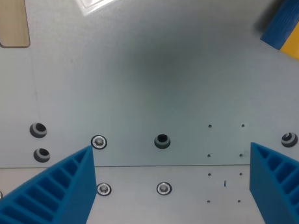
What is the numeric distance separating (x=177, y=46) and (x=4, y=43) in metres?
0.152

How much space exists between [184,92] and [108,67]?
0.244 feet

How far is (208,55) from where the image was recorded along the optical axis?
35.9 cm

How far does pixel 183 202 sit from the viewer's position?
0.417 metres

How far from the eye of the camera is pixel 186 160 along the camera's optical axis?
1.306 feet

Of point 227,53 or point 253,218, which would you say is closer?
point 227,53

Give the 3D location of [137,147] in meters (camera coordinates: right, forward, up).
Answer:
(-0.012, 0.394, -0.036)

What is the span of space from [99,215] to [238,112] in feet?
0.607

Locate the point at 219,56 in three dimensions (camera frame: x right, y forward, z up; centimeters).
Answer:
(6.4, 35.9, 5.0)

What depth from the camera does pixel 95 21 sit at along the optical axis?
13.82 inches

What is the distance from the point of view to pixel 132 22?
1.149ft

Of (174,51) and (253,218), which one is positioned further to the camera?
(253,218)

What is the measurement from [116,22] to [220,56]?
9.7cm

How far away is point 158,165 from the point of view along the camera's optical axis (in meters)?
0.402

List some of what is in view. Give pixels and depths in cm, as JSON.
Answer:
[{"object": "grey counter", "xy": [167, 69], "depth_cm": 36.5}]

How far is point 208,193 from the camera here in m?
0.413

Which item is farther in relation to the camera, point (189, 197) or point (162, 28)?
point (189, 197)

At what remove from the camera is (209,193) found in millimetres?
412
